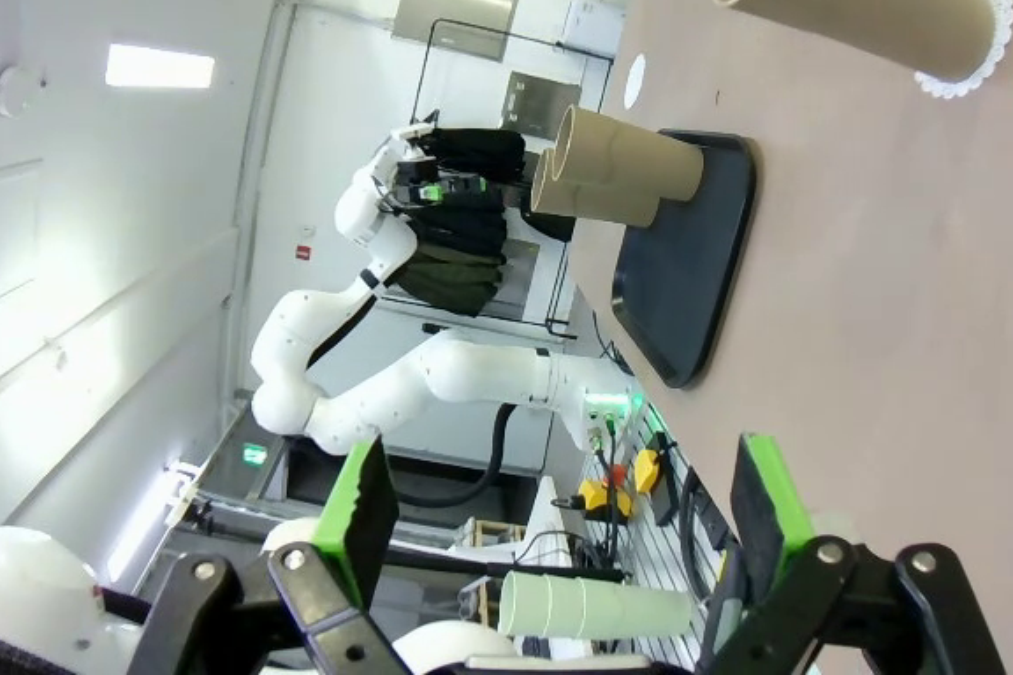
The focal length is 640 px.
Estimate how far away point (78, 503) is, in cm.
239.3
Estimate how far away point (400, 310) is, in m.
4.461
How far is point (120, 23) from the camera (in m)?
2.077
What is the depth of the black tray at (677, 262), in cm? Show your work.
Actual span ≈ 26.6 cm
Edge pixels: (647, 358), (718, 134)
Span in the image = √((718 - 647)² + (358 - 134)²) = 235 px
Distance = focal length · actual span / span in the image = 640 · 26.6 / 235 = 72.4 cm
